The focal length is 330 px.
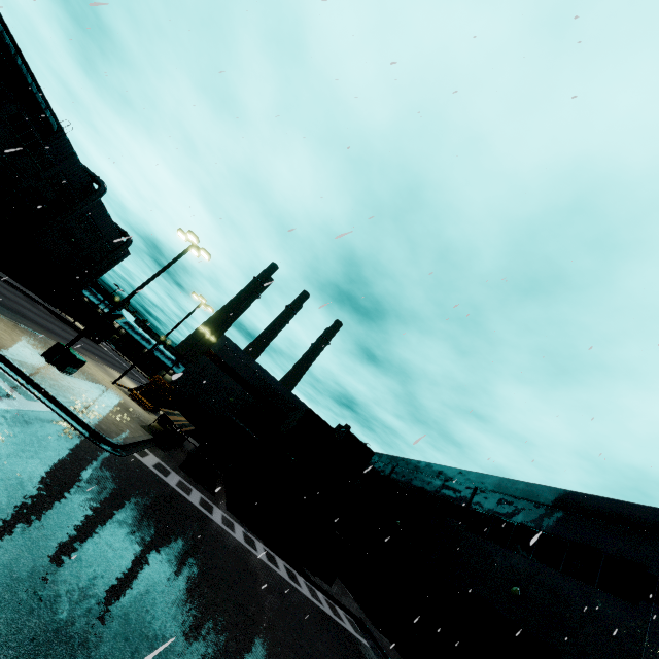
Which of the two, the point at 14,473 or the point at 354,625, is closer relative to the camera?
the point at 14,473

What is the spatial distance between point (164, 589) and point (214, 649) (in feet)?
5.31

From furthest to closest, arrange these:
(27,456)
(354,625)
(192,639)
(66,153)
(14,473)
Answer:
(66,153)
(354,625)
(27,456)
(14,473)
(192,639)

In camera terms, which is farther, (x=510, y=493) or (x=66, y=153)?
(x=66, y=153)

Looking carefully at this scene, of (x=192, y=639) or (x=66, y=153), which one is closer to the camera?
(x=192, y=639)

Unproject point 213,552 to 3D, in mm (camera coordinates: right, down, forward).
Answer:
(-4024, 7743, 11445)

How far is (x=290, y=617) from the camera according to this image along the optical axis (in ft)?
37.6

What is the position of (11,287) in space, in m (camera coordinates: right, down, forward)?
(-35.70, -4.69, 37.03)

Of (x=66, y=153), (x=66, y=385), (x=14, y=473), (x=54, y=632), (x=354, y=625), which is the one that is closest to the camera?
(x=54, y=632)

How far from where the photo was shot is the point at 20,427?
29.4 ft

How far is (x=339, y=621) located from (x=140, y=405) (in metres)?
21.4

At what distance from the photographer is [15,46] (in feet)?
89.2

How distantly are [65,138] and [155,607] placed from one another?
4687 centimetres

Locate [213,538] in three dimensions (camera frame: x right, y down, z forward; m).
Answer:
(-4.50, 8.09, 12.79)

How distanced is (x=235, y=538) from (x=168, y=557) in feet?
23.6

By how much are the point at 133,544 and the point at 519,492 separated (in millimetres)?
19078

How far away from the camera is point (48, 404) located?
12055 millimetres

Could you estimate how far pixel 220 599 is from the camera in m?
8.80

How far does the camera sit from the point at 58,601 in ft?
16.2

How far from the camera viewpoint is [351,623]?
55.8 feet

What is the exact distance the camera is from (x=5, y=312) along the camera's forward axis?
2172 cm

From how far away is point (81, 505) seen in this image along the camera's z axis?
783cm

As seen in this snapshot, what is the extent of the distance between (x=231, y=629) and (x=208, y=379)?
3341 cm
